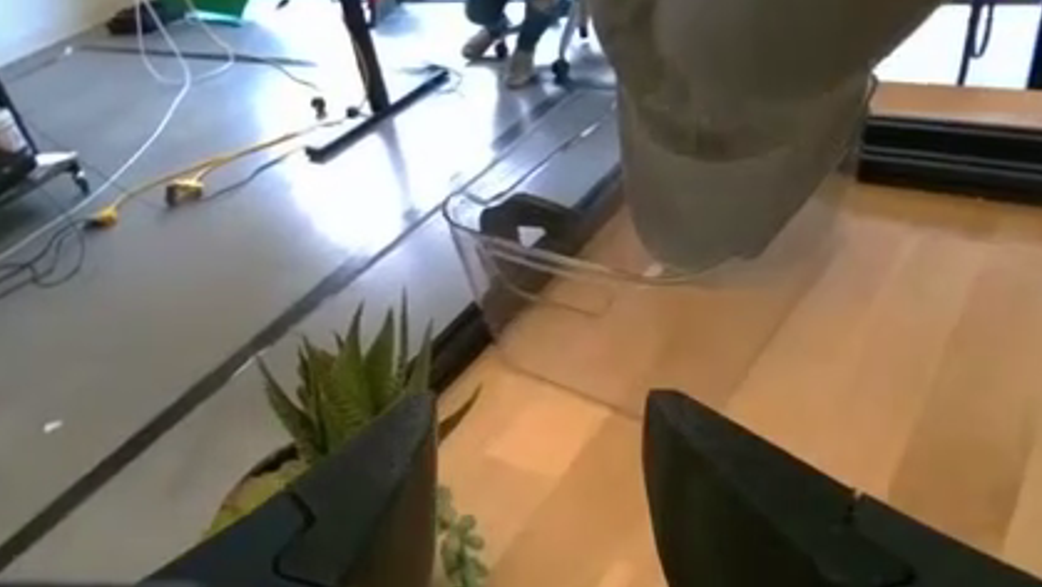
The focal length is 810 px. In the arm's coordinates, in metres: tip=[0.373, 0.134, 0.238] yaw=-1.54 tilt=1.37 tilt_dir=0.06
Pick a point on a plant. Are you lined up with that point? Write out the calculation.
Plant: at (359, 376)
Spot straight below the gripper: below the picture
Offset right in the picture ≈ -0.073 m
Offset up in the picture ≈ 0.187 m
Picture right, in the arm's axes = (cos(yaw), sin(yaw)) = (cos(-1.54), sin(-1.54)) = (0.031, -1.000)
Picture up, in the arm's axes = (-sin(yaw), cos(yaw)) = (1.000, 0.031)
Move = offset right * picture right + offset up * picture up = -0.073 * (0.031, -1.000) + 0.187 * (1.000, 0.031) = (0.185, 0.079) m
Target = tip + move = (0.373, 0.134) + (0.185, 0.079) = (0.558, 0.213) m
Length of the move = sqrt(0.185^2 + 0.079^2) = 0.201 m
Lined up (within 0.02 m)? 0.201 >= 0.02, so no
